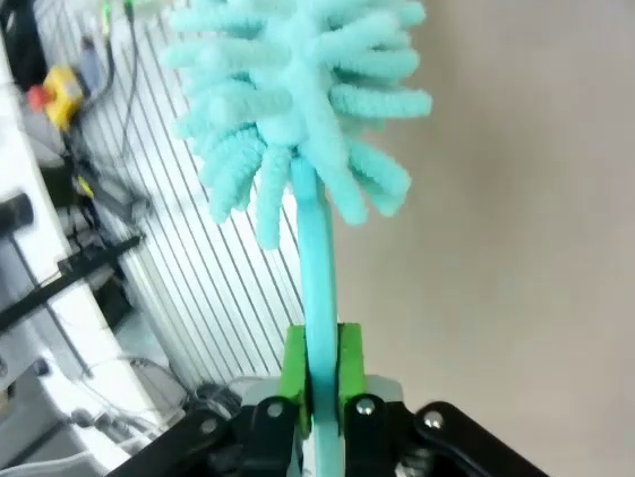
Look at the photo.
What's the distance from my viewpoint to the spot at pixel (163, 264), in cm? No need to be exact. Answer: 69cm
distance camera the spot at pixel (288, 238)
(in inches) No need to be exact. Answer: 22in
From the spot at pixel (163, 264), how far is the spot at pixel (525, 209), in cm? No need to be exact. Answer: 59cm
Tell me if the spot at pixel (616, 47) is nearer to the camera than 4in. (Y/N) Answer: N
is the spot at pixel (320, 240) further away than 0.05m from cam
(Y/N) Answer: Y
